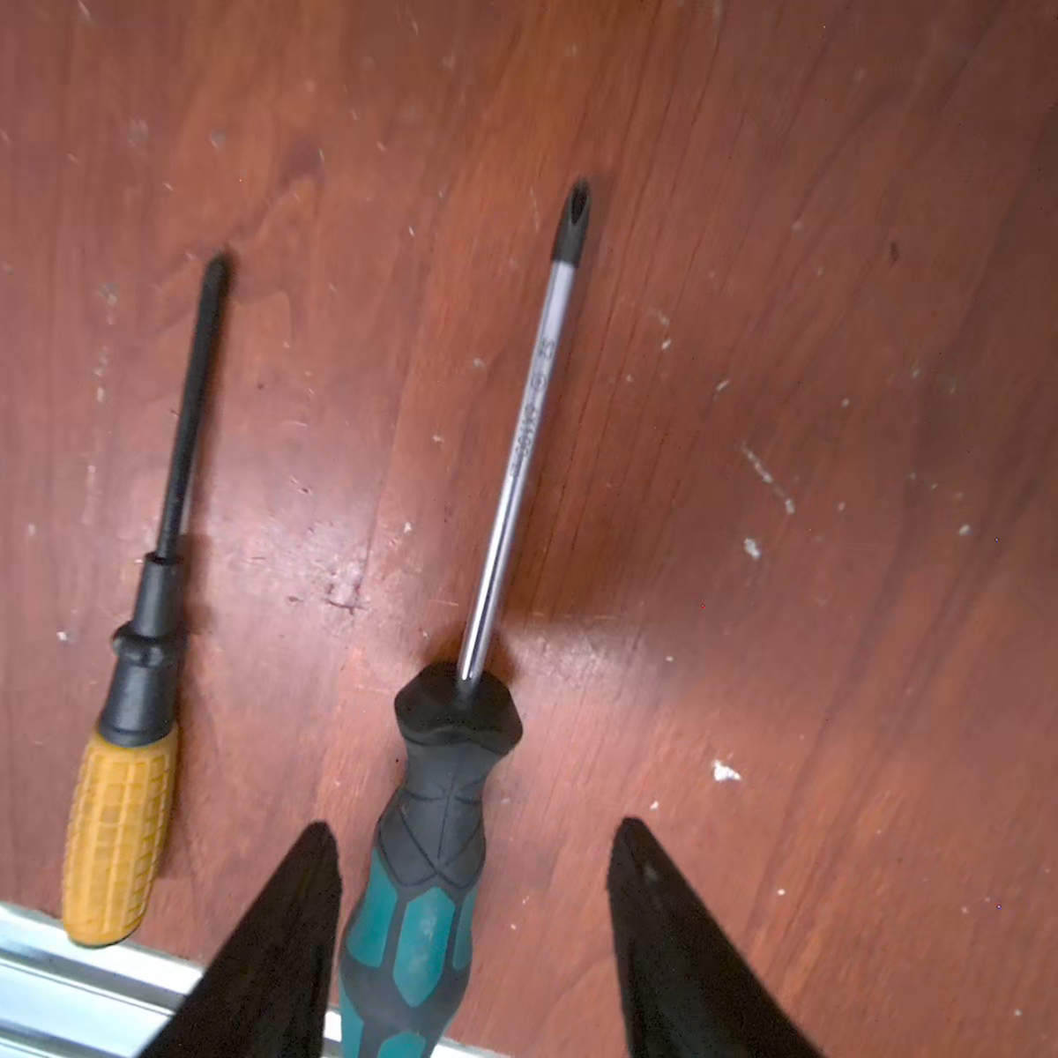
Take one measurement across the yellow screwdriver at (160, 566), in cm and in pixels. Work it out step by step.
True size: about 15.7 cm
Edges: (98, 945), (212, 260)
Size in the image = sqrt((212 - 98)^2 + (945 - 260)^2) = 694 px
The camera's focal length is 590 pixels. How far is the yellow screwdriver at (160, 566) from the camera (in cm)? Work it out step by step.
Depth = focal length * true size / size in the image = 590 * 15.7 / 694 = 13.3 cm
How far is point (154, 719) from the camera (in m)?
0.143
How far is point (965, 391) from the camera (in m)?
0.127
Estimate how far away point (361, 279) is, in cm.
12.8
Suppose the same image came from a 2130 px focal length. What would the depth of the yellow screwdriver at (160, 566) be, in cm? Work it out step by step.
Depth = focal length * true size / size in the image = 2130 * 15.7 / 694 = 48.2 cm
